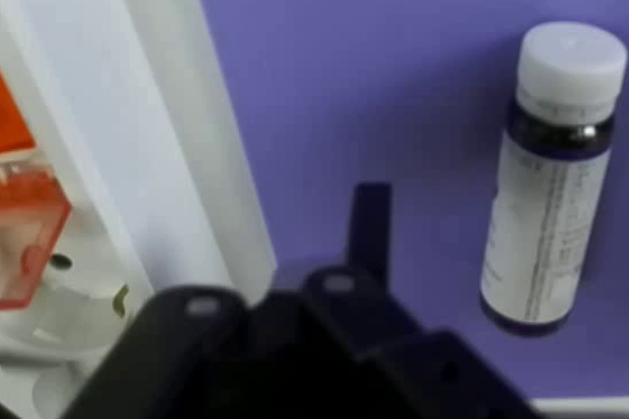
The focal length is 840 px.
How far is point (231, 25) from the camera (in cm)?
19.3
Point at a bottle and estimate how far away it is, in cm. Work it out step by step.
Pixel: (549, 202)
Opposite edges: (497, 164), (603, 185)
Size in pixels = sqrt((603 - 497)^2 + (185 - 164)^2) = 108 px
True size: about 2.4 cm
Depth = focal length * true size / size in pixels = 840 * 2.4 / 108 = 18.7 cm
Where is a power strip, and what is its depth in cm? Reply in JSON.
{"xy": [95, 100], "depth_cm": 17.4}
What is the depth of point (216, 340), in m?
0.11
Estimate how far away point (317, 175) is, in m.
0.22
